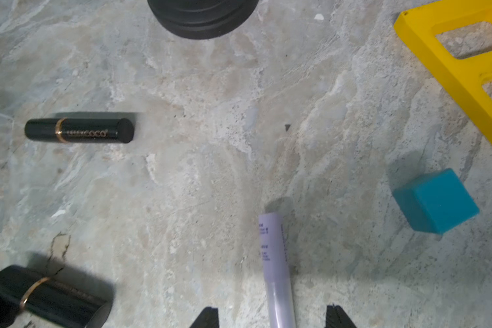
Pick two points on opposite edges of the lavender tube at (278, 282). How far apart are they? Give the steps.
True size ≈ 1.7 cm
Edge pixels: (265, 284), (290, 281)
Size in the image = √((290 − 265)² + (284 − 281)²) = 25 px
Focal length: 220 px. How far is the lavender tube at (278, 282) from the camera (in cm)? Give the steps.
Distance from the camera = focal length × true size / size in the image = 220 × 1.7 / 25 = 15.0 cm
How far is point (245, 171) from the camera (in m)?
0.168
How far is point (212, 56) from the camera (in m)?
0.180
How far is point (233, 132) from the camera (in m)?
0.172
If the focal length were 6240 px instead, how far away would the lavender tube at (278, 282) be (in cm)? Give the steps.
Distance from the camera = focal length × true size / size in the image = 6240 × 1.7 / 25 = 424.3 cm
